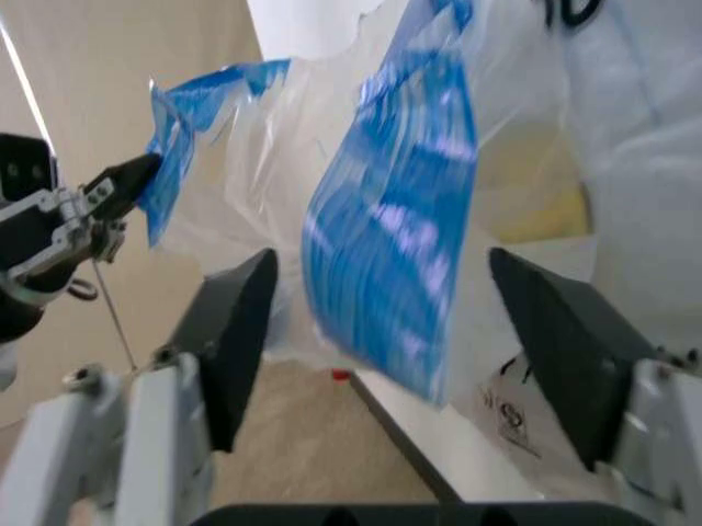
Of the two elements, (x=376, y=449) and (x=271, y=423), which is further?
(x=271, y=423)

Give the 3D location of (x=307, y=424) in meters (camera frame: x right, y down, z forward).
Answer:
(-0.111, 0.335, 0.992)

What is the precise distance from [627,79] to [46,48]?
2591 mm

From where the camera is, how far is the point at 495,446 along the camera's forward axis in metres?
0.398

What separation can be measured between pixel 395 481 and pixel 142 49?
2.123 meters

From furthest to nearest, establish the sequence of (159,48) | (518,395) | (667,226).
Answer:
(159,48), (518,395), (667,226)

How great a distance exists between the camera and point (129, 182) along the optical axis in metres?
0.264

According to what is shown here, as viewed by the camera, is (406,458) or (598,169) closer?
(598,169)

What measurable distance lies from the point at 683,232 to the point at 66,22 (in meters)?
2.577

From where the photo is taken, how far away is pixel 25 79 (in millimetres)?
1911

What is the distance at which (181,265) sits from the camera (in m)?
2.160

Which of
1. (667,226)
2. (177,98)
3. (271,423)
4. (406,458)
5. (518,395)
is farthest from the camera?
(271,423)

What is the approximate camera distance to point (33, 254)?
257 millimetres

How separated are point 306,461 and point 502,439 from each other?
597 mm

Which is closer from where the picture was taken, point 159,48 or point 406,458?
point 406,458

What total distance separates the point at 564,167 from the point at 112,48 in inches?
93.65

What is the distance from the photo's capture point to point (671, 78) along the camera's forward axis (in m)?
0.152

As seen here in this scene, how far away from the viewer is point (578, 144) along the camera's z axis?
19.6cm

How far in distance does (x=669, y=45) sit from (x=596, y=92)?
31 mm

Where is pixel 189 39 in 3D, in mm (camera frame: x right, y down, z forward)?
(-877, -934, 1958)

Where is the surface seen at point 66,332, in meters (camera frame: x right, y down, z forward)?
(-1.727, 0.315, 2.161)

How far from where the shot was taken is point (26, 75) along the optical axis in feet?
6.262

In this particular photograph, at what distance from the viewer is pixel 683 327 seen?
175 millimetres
